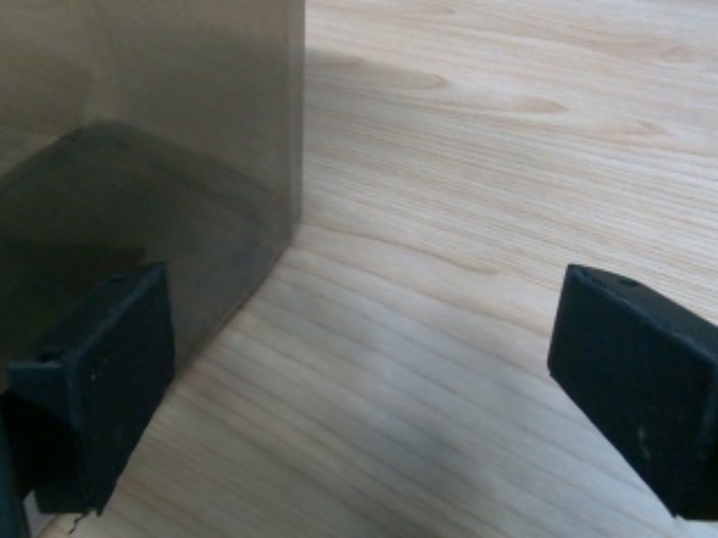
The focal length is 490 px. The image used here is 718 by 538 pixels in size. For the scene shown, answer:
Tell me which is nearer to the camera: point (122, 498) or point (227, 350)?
point (122, 498)

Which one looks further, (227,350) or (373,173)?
(373,173)

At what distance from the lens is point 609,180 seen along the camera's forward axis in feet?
0.60

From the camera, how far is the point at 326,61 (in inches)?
9.17

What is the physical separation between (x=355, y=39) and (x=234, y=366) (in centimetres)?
18.2

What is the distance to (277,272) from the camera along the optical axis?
158 millimetres

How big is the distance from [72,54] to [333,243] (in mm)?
106

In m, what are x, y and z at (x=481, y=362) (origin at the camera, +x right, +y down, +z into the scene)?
(0.034, 0.026, 0.140)

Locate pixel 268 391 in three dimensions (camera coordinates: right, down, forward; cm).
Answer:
(-2.6, 3.4, 13.4)

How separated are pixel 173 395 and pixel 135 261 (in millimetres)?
55

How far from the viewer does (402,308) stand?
5.93 inches

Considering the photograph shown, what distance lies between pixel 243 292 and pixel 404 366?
54 mm

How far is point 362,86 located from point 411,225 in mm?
86

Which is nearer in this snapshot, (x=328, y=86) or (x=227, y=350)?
(x=227, y=350)

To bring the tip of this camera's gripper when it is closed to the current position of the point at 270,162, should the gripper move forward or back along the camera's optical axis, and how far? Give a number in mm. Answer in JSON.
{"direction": "forward", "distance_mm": 18}

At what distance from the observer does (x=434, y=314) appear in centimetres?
14.9

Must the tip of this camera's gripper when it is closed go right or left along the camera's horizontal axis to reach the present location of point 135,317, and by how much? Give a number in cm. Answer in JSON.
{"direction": "left", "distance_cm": 3.4}

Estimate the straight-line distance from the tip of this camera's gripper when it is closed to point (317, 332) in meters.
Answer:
0.04

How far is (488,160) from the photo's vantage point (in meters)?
0.19

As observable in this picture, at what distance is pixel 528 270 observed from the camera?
0.16 m

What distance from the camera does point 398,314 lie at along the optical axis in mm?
149

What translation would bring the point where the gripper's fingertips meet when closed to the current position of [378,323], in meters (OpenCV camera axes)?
(0.007, 0.010, 0.035)

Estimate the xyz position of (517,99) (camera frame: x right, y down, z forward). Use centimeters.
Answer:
(6.6, -7.2, 21.3)

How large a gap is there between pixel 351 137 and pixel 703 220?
4.95 inches

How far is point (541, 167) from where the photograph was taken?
18.8 centimetres

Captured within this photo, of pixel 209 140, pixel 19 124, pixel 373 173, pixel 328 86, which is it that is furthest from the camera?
pixel 328 86

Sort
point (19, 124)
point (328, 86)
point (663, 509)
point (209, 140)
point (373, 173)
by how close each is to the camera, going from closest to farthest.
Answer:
point (19, 124) → point (209, 140) → point (663, 509) → point (373, 173) → point (328, 86)
